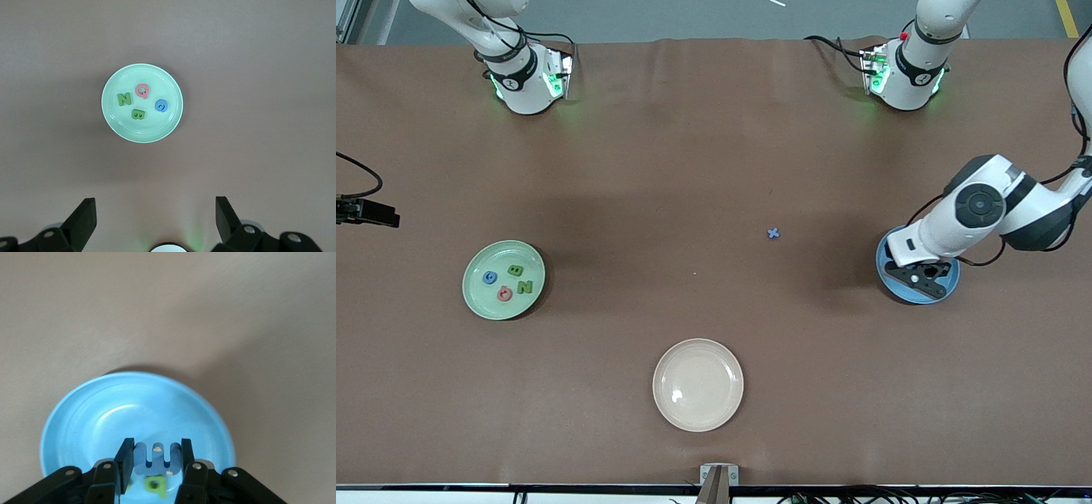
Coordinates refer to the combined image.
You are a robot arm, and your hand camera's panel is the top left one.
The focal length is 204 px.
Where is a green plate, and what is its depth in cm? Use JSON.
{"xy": [142, 103], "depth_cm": 51.6}
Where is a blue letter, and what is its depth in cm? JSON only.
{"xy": [162, 106], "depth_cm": 51.6}
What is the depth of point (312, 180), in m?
0.618
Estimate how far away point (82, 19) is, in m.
0.451
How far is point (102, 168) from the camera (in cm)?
57.8
